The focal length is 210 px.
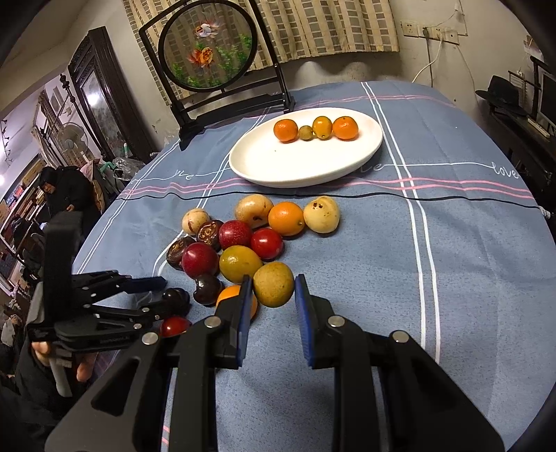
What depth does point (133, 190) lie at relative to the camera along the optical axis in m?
0.485

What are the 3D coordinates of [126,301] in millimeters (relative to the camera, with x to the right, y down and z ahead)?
(-212, 106, 237)

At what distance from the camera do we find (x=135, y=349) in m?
0.053

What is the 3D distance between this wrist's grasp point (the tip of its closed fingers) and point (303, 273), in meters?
0.072

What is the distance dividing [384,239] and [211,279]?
17.6 cm

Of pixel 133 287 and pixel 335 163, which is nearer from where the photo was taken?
pixel 133 287

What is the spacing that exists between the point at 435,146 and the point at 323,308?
12.72 inches

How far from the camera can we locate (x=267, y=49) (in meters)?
0.755

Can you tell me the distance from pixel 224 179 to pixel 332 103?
0.328 m

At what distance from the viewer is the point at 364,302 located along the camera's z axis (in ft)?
0.522

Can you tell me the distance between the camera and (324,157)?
0.313 m

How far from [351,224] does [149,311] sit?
22.0 centimetres

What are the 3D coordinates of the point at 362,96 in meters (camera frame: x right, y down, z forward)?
(0.217, -0.324, 0.428)

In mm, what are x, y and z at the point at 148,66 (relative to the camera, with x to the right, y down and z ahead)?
(-841, -1067, 920)

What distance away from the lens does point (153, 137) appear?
1481mm

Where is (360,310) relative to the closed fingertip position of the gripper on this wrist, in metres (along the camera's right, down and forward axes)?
(0.069, 0.032, 0.026)

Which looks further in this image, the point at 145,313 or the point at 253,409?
the point at 145,313

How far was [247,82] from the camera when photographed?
0.994 m

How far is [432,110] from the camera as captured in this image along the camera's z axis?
0.312 meters

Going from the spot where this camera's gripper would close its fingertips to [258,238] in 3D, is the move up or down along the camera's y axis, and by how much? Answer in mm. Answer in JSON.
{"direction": "up", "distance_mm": 25}

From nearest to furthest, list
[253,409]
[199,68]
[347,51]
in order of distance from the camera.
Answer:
[253,409]
[199,68]
[347,51]

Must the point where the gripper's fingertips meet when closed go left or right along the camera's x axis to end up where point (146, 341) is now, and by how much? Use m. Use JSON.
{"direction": "left", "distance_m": 0.048}

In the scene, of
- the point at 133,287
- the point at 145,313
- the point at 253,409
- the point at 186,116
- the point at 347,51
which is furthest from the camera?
the point at 347,51

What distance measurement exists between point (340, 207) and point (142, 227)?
13.60 inches

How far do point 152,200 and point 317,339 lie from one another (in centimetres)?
44.6

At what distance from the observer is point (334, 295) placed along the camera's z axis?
0.173 m

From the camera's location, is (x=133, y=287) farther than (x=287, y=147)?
No
